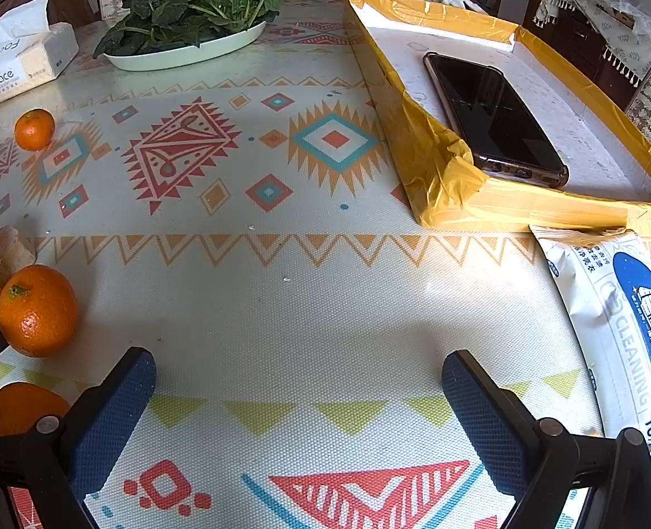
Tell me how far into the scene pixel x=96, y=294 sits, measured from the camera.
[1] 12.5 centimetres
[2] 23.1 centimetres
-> [1] 12.5 centimetres
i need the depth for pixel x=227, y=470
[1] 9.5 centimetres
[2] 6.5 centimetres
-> [1] 9.5 centimetres
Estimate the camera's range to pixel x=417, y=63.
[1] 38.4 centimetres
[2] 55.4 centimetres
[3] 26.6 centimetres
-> [3] 26.6 centimetres
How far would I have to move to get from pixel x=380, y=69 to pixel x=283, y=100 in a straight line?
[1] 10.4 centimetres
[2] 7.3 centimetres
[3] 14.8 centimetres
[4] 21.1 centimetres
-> [2] 7.3 centimetres
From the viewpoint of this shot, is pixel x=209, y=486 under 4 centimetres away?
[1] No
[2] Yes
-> [1] No
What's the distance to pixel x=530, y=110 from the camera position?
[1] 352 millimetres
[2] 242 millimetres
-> [2] 242 millimetres
